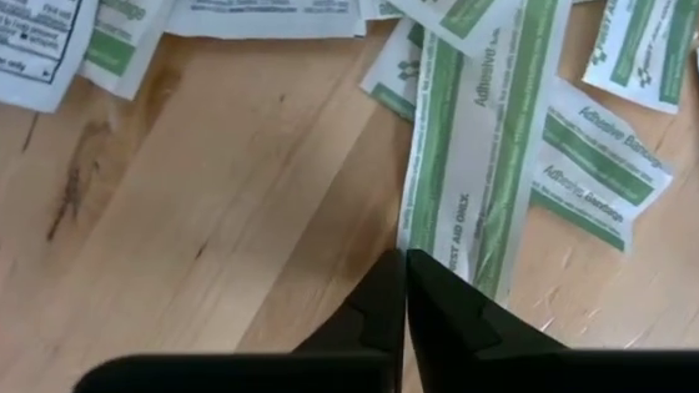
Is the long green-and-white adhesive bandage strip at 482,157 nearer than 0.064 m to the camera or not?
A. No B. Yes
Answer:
A
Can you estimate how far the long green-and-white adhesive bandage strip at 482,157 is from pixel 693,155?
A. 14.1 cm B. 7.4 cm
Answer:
B
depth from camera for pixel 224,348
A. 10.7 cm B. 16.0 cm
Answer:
A
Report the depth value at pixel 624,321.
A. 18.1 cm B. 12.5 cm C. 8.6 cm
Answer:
B
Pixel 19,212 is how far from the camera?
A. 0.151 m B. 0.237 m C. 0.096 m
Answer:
C
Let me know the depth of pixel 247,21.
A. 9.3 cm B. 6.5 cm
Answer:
A
